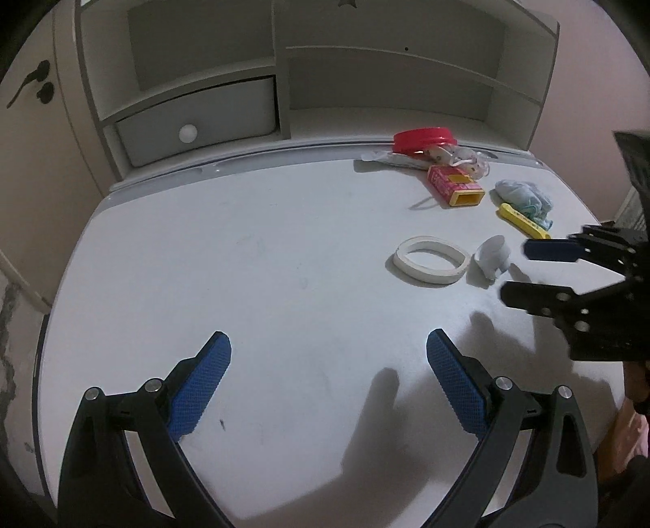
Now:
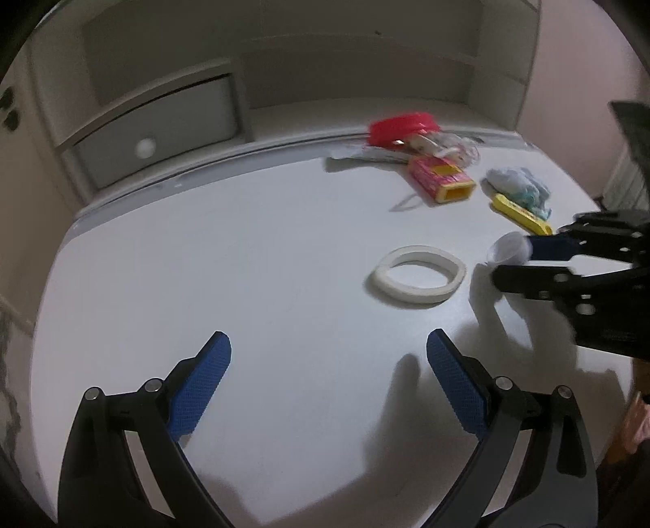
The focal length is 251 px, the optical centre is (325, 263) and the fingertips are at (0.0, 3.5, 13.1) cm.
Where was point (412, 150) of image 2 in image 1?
[431, 159]
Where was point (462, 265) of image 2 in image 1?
[468, 255]
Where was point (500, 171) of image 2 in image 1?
[507, 183]
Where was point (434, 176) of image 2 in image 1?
[449, 183]
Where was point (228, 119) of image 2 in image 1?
[268, 116]
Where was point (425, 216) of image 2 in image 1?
[439, 216]
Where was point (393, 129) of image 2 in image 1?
[415, 140]
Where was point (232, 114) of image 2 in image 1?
[273, 112]
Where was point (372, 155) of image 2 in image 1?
[396, 161]
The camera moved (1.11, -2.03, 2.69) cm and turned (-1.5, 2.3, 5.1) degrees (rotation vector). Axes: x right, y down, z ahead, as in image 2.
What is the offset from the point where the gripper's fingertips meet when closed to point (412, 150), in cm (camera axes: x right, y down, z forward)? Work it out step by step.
In image 1: (431, 159)
Lens distortion: too large to triangulate
Depth by eye ~ 21.0 cm
Right of the camera ~ 8.2 cm
Down from the camera ~ -10.8 cm
From the fingertips = (right, down, depth) - fingertips = (8.2, -10.8, 21.0) - (0.0, 3.5, 13.1) = (8.2, -14.3, 7.9) cm
Is that point where the fingertips would close? no
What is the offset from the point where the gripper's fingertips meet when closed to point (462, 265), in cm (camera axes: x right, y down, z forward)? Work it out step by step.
In image 1: (468, 255)
Lens distortion: too large to triangulate
Depth by eye ~ 14.5 cm
Right of the camera ~ 8.8 cm
Down from the camera ~ 0.1 cm
From the fingertips = (right, down, depth) - fingertips = (8.8, 0.1, 14.5) - (0.0, 3.5, 13.1) = (8.8, -3.4, 1.4) cm
Is that point where the fingertips would close? no
